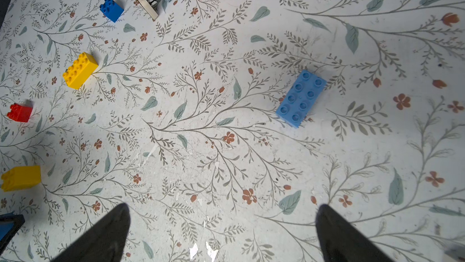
Prompt: What distance is the light blue brick located at [302, 98] from the robot's fingertips?
Options: 18.0 centimetres | 29.4 centimetres
Response: 18.0 centimetres

Prompt: Looking at the image, how far left or right of the fingertips is the long yellow brick located at [80, 70]?
Options: right: 28.0 centimetres | left: 28.0 centimetres
Response: left: 28.0 centimetres

Prompt: How far away does the long yellow brick located at [80, 70] sit from the point where this was shot?
Options: 18.7 centimetres | 36.4 centimetres
Response: 36.4 centimetres

